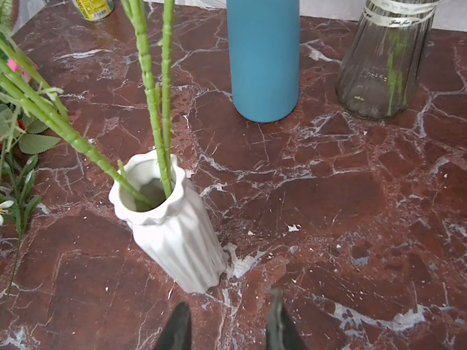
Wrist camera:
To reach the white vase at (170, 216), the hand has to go left.
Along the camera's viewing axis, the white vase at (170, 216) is 0.201 metres out.
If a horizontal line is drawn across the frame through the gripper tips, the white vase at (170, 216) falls above it.
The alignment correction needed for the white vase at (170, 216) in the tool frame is 0.039 metres to the left and 0.043 metres down.
